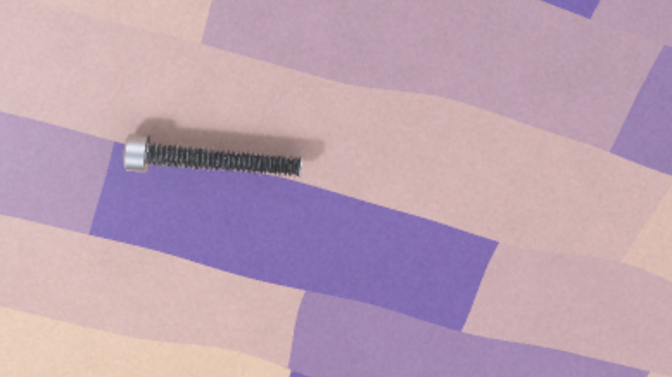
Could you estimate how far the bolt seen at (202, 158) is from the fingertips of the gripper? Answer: 8.3 cm
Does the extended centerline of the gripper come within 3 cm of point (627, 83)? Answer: no
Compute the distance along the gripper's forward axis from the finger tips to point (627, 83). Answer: 8.1 cm
